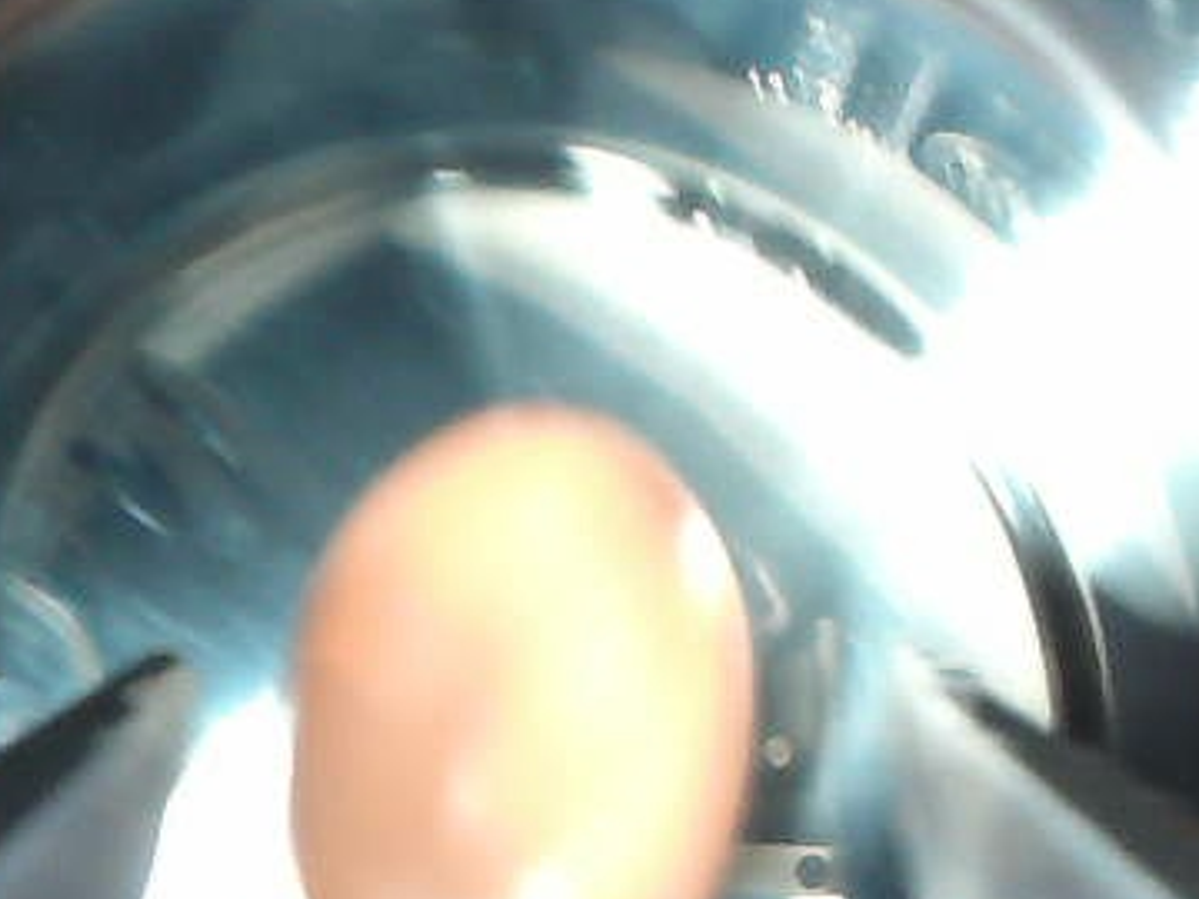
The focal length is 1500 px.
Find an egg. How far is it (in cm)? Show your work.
Position in the image: (521, 637)
Opposite edges: (299, 741), (748, 751)
Apparent size = √((748 - 299)² + (751 - 741)²) = 449 px
True size ≈ 3.7 cm
Distance from the camera = focal length · true size / apparent size = 1500 · 3.7 / 449 = 12.4 cm
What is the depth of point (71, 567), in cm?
16.0
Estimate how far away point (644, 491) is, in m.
0.123
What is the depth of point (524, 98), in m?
0.153
